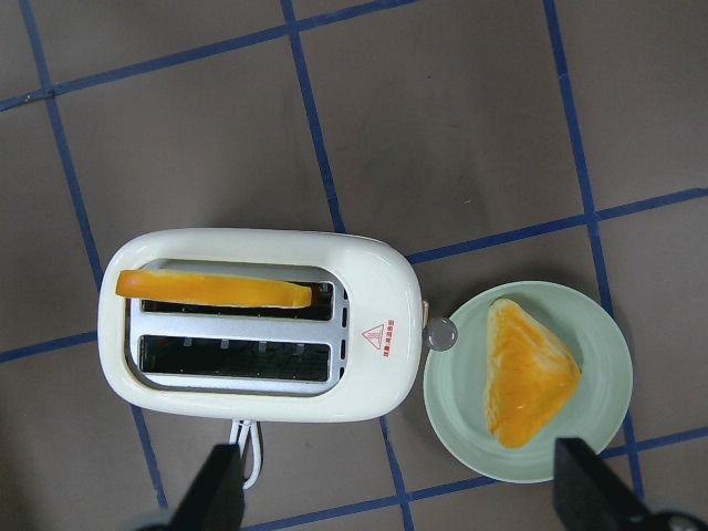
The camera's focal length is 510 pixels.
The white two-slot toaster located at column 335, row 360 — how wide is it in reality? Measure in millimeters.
130 millimeters.
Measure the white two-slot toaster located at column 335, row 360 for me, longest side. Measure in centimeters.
22 centimeters.
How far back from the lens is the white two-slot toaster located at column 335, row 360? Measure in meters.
0.35 meters.
